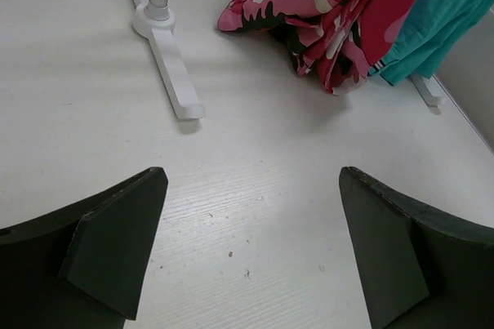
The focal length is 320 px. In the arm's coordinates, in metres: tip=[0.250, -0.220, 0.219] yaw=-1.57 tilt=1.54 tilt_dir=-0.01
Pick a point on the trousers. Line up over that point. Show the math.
Trousers: at (336, 3)
Going straight down, the gripper lands at: (184, 279)
Gap right in the picture ≈ 0.131 m
Gap up in the picture ≈ 0.319 m
Picture right, in the arm's axes = (cos(yaw), sin(yaw)) = (cos(-1.57), sin(-1.57)) = (0.001, -1.000)
Picture up, in the arm's axes = (-sin(yaw), cos(yaw)) = (1.000, 0.001)
Move = gap right × picture right + gap up × picture up = 0.131 × (0.001, -1.000) + 0.319 × (1.000, 0.001) = (0.319, -0.131) m
Goal = tip + move = (0.250, -0.220) + (0.319, -0.131) = (0.569, -0.351) m
Length of the move = √(0.319² + (-0.131)²) = 0.345 m
Lined up before the move (within 0.02 m)? 0.345 ≥ 0.02, so no
